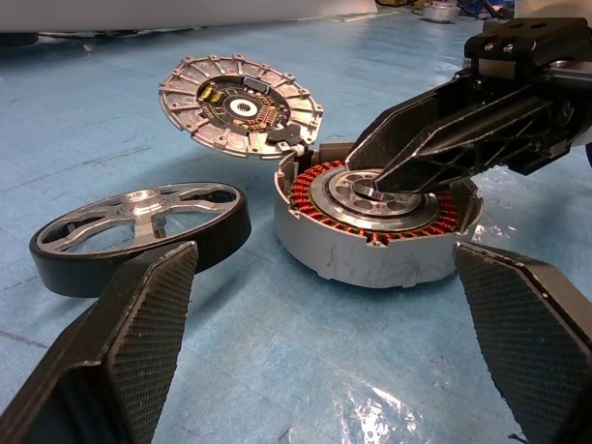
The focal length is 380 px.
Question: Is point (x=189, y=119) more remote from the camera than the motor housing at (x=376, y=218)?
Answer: yes

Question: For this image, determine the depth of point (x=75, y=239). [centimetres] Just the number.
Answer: 13.6

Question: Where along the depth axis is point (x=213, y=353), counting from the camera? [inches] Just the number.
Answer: 5.2

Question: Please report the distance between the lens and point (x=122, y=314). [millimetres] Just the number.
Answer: 65

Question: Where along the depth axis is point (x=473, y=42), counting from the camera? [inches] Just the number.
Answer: 6.5

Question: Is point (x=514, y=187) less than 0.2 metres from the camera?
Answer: no

